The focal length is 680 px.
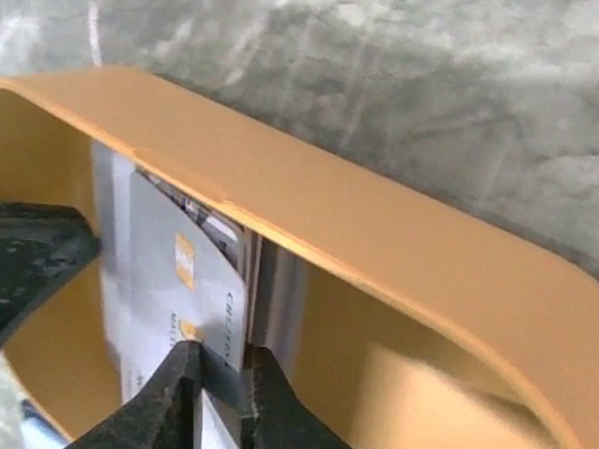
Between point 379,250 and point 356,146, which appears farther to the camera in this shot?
point 356,146

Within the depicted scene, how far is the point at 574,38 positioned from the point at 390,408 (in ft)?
0.291

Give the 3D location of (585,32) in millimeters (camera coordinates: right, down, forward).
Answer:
(46, -31, 115)

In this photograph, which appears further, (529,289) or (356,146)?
(356,146)

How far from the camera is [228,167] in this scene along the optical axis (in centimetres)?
13.0

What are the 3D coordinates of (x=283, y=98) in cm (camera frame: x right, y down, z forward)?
(-0.4, -2.9, 16.2)

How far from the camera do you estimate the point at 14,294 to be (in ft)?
0.592

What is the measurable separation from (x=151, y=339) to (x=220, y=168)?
0.205 ft

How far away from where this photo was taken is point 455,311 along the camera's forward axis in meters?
0.096

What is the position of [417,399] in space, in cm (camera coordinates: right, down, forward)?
(2.6, 4.0, 15.4)

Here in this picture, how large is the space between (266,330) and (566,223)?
0.062 m

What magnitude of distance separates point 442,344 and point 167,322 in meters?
0.065

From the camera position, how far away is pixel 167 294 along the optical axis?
16.0 centimetres

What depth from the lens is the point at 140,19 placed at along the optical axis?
18.8 centimetres

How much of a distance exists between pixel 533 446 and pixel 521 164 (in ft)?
0.185

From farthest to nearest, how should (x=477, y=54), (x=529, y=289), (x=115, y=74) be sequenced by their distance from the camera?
(x=115, y=74)
(x=477, y=54)
(x=529, y=289)

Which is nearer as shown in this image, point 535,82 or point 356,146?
point 535,82

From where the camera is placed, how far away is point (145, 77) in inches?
6.85

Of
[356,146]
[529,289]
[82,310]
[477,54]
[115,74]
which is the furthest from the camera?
[82,310]

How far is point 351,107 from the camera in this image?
0.150 metres

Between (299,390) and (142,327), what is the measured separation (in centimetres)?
4.5

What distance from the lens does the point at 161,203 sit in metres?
0.151

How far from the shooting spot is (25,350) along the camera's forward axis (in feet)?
0.668
